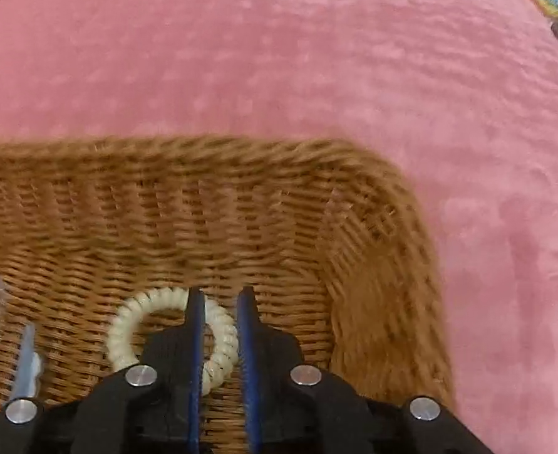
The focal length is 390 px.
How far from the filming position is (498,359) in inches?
6.76

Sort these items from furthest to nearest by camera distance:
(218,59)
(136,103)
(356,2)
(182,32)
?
(356,2)
(182,32)
(218,59)
(136,103)

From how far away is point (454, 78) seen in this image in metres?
0.30

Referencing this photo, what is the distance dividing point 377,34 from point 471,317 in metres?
0.27

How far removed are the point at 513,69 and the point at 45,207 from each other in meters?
0.42

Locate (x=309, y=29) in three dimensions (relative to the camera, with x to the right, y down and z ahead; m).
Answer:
(0.034, -0.184, 0.330)

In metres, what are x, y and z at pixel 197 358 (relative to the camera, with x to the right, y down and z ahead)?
(-0.018, 0.031, 0.085)

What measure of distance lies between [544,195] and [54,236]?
0.32m

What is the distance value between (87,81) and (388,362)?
0.30m

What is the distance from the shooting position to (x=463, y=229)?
0.703 feet

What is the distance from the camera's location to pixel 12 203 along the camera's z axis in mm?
170

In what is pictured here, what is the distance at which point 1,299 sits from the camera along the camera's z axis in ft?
0.54

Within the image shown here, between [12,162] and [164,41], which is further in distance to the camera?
[164,41]

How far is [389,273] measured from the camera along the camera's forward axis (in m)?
0.14

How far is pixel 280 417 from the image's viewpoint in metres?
0.07

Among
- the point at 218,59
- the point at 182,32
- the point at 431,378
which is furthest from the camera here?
the point at 182,32

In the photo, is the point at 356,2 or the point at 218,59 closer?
the point at 218,59

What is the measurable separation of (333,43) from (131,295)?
0.27 meters

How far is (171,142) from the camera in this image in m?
0.16

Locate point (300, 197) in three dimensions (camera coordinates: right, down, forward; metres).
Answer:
(0.009, -0.013, 0.168)

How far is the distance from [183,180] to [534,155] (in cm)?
26.7

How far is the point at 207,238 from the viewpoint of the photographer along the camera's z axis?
0.18 metres

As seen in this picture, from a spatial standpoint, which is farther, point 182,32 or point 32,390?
point 182,32
